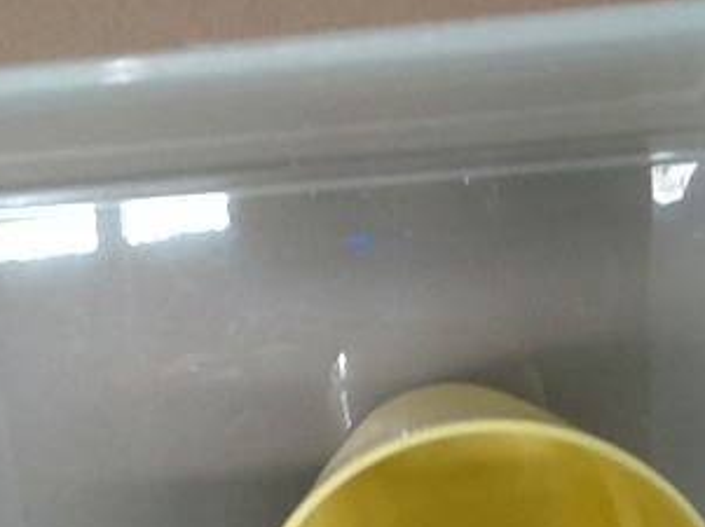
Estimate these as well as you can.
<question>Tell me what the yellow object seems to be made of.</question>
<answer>It seems to be made of plastic.</answer>
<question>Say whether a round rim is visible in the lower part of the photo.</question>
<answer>Yes, it is.</answer>
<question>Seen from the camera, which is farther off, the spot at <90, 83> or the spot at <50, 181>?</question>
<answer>Of the spot at <90, 83> and the spot at <50, 181>, the one sitting further away is the spot at <50, 181>.</answer>
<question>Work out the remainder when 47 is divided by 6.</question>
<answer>5</answer>
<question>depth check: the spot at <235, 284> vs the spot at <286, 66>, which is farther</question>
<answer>Of the spot at <235, 284> and the spot at <286, 66>, the camera is farther from the spot at <235, 284>.</answer>
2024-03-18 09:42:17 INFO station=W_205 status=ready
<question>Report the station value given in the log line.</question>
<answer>The station value is W_205.</answer>
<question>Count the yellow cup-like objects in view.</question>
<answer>There is one yellow cup-like object.</answer>
